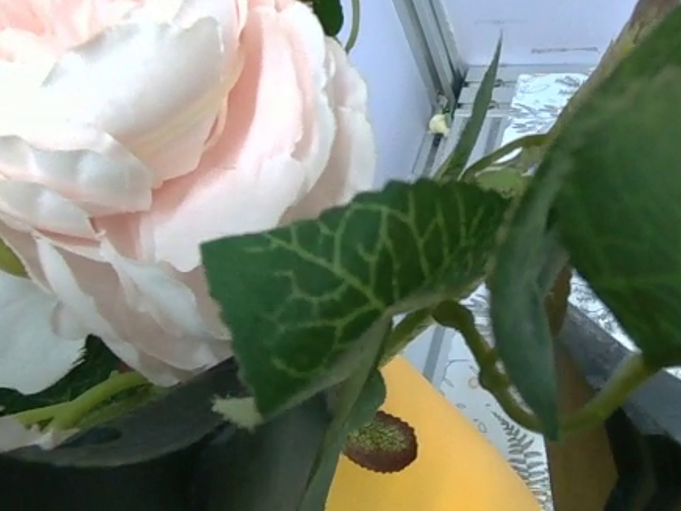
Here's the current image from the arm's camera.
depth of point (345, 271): 0.078 meters
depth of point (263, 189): 0.104 meters
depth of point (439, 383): 0.489 meters
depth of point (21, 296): 0.122 meters
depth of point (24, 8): 0.104 meters
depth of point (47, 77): 0.100 meters
